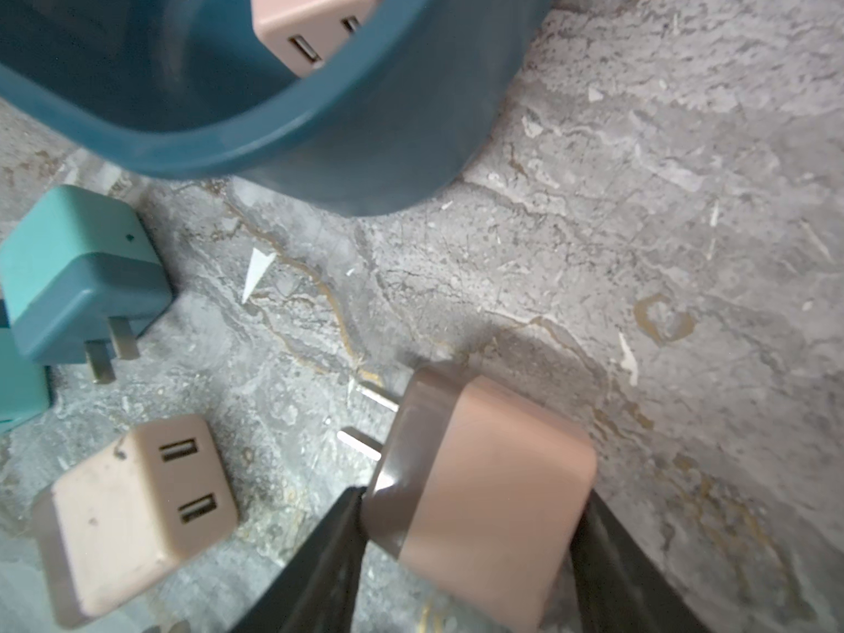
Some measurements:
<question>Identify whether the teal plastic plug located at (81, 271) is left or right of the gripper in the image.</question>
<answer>Left, that's it.</answer>
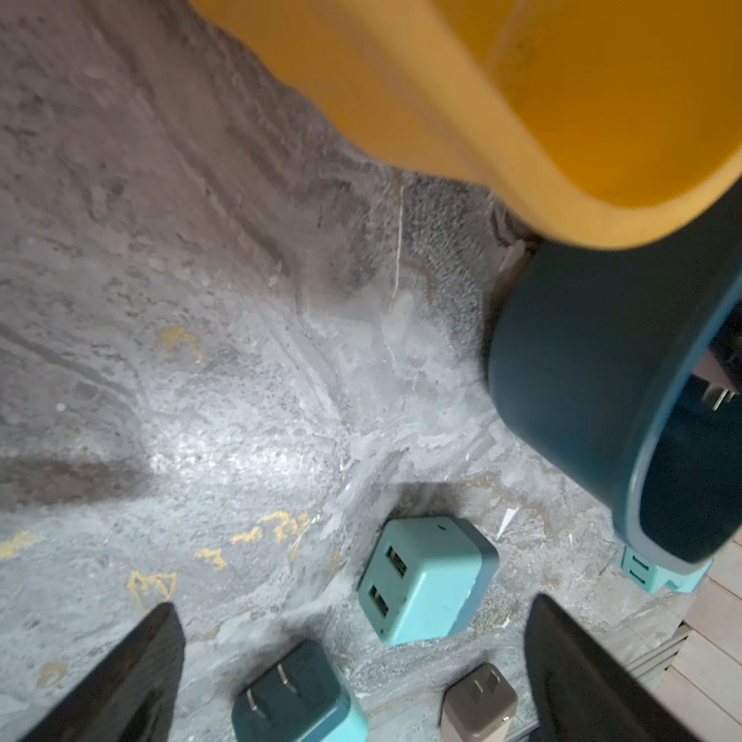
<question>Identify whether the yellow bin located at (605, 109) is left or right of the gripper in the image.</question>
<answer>Right, that's it.</answer>
